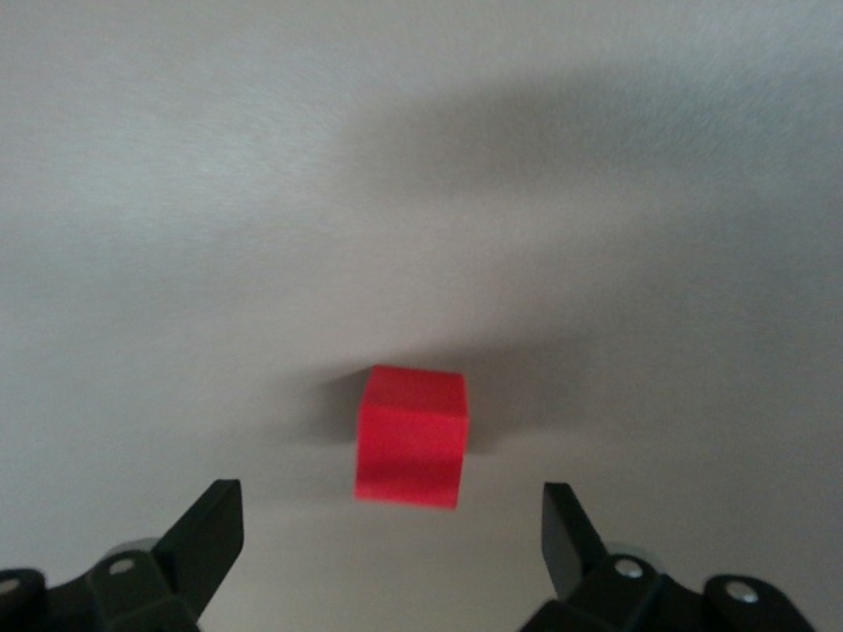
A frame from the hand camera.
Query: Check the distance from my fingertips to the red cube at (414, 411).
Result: Approx. 3.5 cm.
